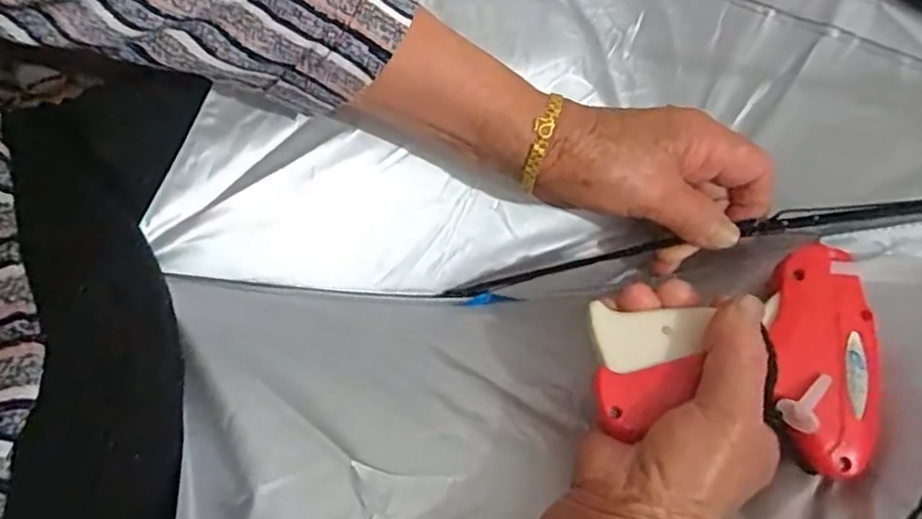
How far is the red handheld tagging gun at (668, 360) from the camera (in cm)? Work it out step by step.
Edge pixels: (596, 369), (880, 367)
Real size ≈ 12.8 cm
Apparent size = √((880 - 596)² + (369 - 367)²) = 284 px
Focal length ≈ 650 px
Distance = focal length · real size / apparent size = 650 · 12.8 / 284 = 29.3 cm
